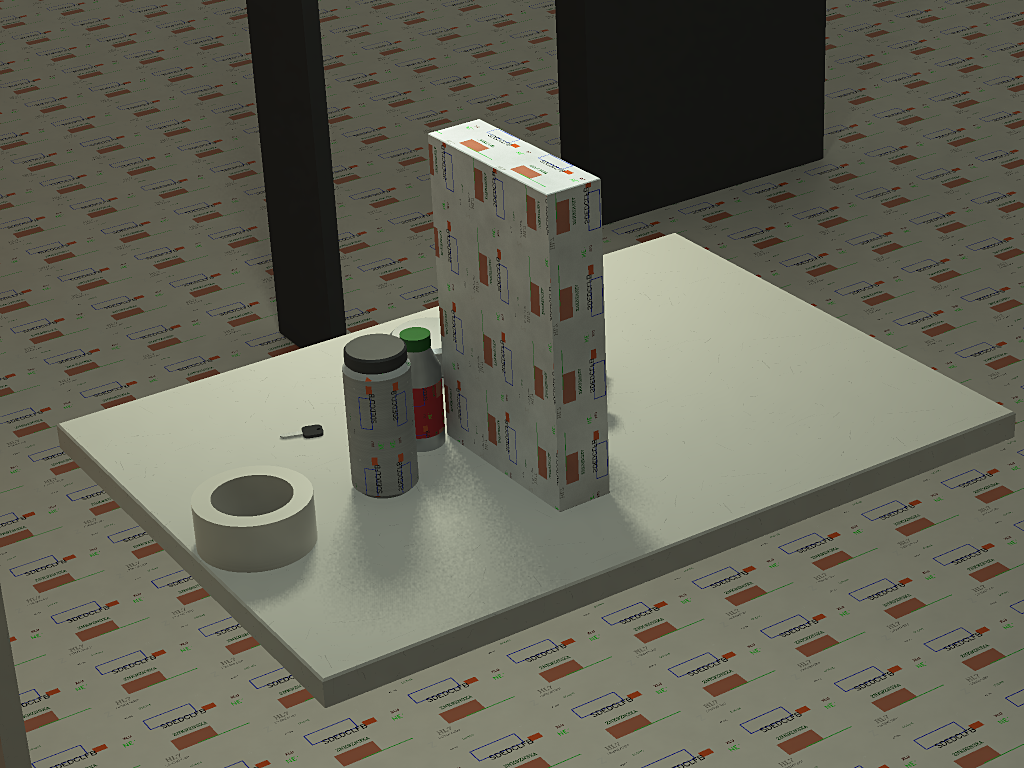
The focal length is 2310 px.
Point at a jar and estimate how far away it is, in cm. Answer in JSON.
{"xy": [380, 415], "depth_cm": 213.4}
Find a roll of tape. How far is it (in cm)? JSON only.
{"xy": [254, 518], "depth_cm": 206.4}
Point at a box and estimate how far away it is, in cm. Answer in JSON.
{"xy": [522, 310], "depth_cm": 209.1}
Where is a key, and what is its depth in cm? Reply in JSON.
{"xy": [305, 432], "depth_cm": 229.9}
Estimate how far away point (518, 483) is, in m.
2.194
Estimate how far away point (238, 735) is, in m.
3.317
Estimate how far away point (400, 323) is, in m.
2.520
